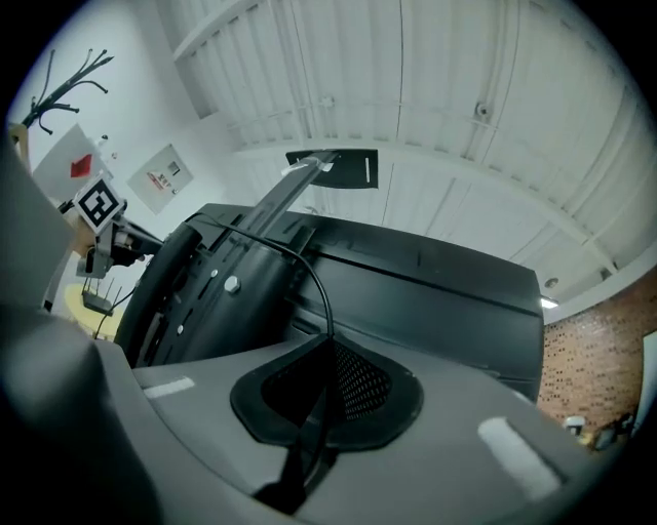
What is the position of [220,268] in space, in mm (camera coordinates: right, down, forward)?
(-149, 10, 185)

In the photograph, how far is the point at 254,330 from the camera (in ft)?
0.36

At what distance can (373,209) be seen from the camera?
70.23 inches

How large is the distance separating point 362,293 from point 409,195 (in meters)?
1.59

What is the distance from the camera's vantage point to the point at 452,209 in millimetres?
1306

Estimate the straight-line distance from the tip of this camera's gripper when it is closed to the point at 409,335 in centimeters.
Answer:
13.0

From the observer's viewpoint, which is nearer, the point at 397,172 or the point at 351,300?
the point at 351,300

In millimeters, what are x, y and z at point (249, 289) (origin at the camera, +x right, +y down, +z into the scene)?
(-61, 22, 109)

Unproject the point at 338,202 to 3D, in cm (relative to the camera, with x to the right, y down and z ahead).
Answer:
(10.0, -74.0, 190.4)

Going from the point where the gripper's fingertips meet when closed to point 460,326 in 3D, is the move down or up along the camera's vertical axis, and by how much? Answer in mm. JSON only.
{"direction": "down", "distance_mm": 38}

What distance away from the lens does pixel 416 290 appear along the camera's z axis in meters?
0.21

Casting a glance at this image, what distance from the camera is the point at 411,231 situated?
5.937 feet

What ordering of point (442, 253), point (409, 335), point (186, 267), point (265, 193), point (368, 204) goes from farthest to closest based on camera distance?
point (265, 193) → point (368, 204) → point (442, 253) → point (186, 267) → point (409, 335)

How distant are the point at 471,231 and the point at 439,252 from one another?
70.97 inches

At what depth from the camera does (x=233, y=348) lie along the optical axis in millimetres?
102

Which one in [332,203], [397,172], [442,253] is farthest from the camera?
[332,203]

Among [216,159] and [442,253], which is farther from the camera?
[216,159]

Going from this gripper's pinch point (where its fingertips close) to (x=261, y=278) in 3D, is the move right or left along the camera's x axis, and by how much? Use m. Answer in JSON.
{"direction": "left", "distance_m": 0.047}

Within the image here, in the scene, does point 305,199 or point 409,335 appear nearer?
point 409,335

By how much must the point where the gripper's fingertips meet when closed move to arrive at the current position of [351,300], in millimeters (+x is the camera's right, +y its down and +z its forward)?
(37, 5, 109)

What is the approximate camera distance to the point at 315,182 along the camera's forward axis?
431mm

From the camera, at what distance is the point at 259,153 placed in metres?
1.45

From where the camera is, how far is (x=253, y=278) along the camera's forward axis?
0.11 metres

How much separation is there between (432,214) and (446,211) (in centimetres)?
14.7

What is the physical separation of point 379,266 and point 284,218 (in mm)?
263

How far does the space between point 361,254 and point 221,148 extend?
7.465 feet

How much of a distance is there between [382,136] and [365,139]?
0.478 ft
